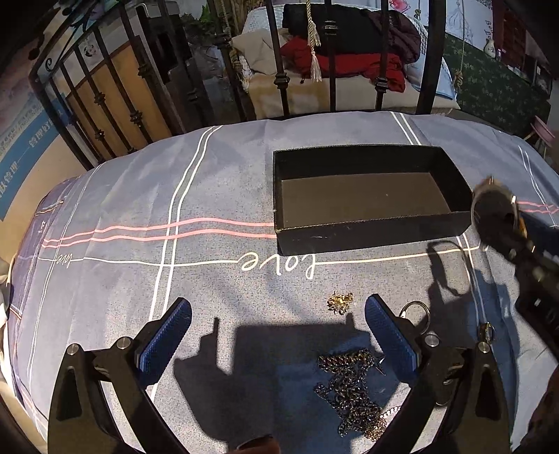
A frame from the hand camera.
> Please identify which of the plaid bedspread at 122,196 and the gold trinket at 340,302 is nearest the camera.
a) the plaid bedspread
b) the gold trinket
b
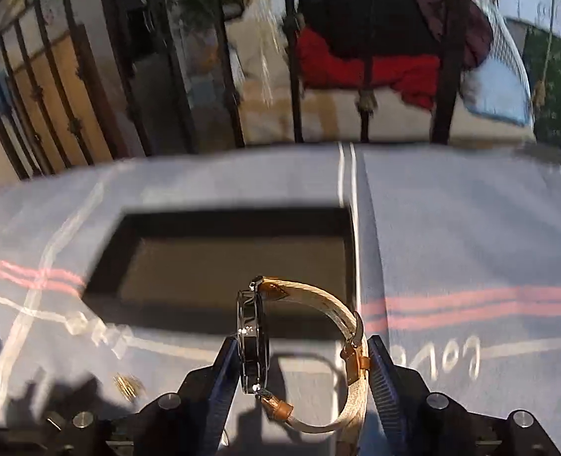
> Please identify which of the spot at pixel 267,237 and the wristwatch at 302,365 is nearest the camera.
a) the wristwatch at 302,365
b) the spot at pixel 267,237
a
